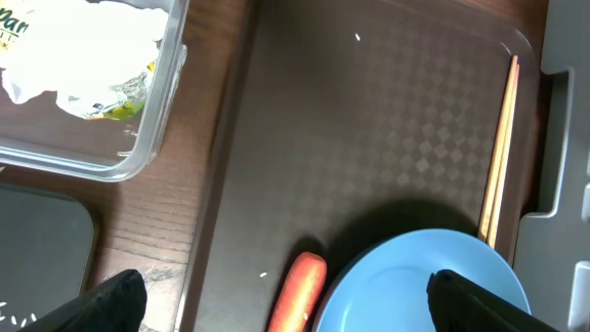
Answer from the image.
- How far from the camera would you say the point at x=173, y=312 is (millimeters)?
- around 264 millimeters
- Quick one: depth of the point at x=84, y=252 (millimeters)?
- around 247 millimeters
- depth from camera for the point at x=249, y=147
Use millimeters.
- around 282 millimeters
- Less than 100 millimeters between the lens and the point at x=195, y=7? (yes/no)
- no
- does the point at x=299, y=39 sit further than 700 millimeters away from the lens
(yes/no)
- no
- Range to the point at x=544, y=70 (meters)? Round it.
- around 0.35 meters
